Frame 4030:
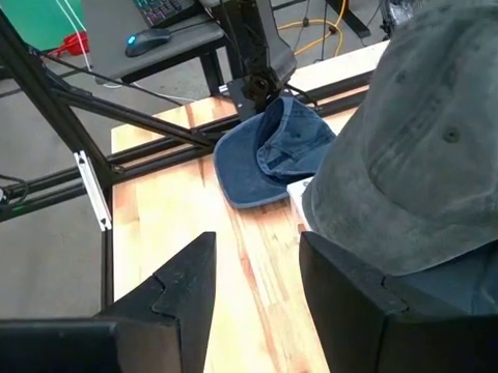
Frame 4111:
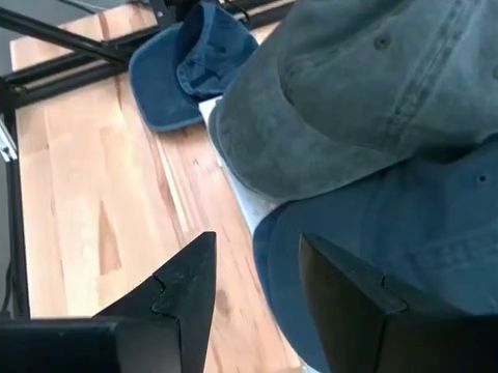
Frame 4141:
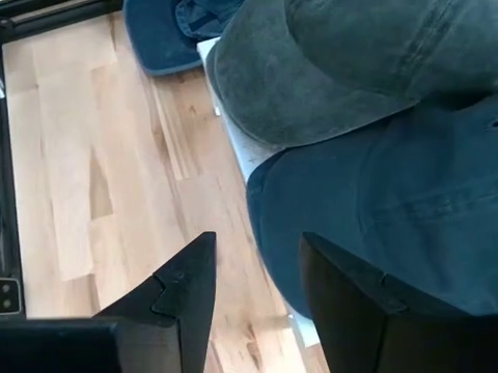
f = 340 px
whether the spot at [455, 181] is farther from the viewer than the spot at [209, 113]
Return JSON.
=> {"answer": false}
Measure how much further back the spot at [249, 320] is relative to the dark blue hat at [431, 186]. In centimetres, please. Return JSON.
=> {"answer_cm": 21.2}
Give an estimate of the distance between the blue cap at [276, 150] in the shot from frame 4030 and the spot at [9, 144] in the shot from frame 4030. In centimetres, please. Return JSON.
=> {"answer_cm": 242.8}
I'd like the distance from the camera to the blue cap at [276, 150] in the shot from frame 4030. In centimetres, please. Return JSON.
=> {"answer_cm": 64.2}
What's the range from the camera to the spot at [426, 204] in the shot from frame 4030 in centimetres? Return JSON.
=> {"answer_cm": 27.5}
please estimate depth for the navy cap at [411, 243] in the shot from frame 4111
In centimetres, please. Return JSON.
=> {"answer_cm": 20.9}
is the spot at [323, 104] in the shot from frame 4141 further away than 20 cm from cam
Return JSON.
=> {"answer": true}
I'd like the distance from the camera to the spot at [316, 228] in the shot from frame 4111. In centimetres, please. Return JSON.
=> {"answer_cm": 25.9}
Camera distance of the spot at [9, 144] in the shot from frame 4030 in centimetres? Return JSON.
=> {"answer_cm": 229.4}
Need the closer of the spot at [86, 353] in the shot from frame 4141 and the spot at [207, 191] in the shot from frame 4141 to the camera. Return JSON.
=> {"answer": "spot at [86, 353] in the shot from frame 4141"}
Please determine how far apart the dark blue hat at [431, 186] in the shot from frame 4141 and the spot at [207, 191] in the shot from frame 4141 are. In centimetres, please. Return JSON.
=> {"answer_cm": 30.7}
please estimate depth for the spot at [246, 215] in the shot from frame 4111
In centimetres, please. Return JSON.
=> {"answer_cm": 33.3}
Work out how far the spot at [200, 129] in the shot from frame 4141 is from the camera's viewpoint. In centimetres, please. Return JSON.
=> {"answer_cm": 48.6}
